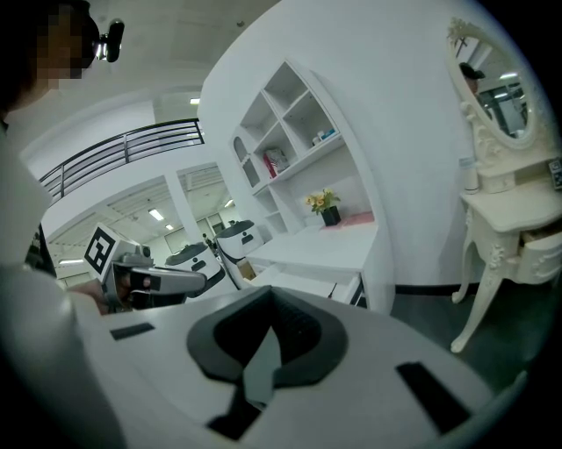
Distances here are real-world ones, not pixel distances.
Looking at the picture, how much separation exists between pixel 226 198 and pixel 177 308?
463.6 centimetres

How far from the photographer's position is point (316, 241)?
2.689 ft

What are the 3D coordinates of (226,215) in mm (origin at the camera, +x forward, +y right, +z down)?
(4466, -1685, -280)

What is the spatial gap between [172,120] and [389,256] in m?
4.167

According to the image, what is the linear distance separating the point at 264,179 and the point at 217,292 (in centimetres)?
134.8

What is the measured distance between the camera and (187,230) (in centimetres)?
194.4

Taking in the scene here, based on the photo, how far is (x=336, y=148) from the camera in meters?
0.815

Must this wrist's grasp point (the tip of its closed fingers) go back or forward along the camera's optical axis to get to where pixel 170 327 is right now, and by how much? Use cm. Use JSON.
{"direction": "back", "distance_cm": 6.4}

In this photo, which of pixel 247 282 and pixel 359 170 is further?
pixel 247 282

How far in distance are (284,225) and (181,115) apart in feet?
11.437

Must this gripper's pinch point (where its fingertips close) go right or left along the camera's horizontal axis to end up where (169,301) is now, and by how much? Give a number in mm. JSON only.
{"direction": "left", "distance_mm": 142}

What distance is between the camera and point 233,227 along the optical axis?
1.649 meters

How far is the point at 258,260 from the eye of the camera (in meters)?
1.027

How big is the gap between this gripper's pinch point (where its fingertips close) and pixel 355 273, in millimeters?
487

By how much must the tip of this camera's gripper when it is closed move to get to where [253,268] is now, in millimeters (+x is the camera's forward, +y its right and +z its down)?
(1113, -195, 381)

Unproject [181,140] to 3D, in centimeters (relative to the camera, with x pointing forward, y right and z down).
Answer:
(215.5, -193.0, -171.6)

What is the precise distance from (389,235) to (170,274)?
3.779 ft

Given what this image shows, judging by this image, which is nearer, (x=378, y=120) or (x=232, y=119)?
(x=378, y=120)

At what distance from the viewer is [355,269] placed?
420 mm

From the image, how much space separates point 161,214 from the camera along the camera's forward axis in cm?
320.4

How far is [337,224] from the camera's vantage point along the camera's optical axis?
88.5 cm

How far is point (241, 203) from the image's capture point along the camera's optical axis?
2164 mm

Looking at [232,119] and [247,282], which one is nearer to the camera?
[247,282]

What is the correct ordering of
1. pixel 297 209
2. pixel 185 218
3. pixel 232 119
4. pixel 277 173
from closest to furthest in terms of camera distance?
1. pixel 277 173
2. pixel 297 209
3. pixel 232 119
4. pixel 185 218

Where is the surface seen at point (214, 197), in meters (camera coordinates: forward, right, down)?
(4.227, -2.019, -0.865)

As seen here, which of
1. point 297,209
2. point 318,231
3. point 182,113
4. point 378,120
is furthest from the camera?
point 182,113

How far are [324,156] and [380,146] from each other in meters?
0.402
